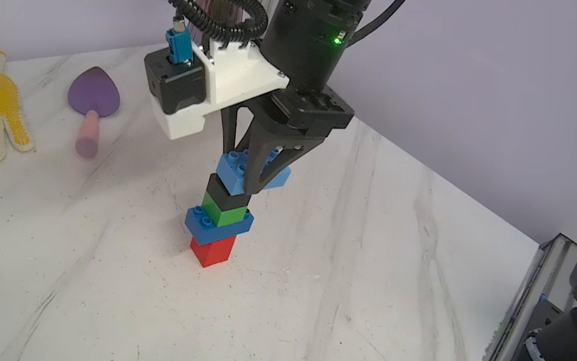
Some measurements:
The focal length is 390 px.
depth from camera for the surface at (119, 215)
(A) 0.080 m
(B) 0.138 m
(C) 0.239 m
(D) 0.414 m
D
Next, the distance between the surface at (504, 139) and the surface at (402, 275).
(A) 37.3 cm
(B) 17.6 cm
A
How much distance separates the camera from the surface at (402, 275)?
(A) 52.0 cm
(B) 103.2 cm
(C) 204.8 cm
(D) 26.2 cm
A
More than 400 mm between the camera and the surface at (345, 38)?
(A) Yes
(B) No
B
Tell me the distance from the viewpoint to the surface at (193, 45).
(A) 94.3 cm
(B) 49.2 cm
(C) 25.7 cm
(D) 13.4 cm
C
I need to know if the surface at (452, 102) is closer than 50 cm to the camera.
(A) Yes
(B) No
B
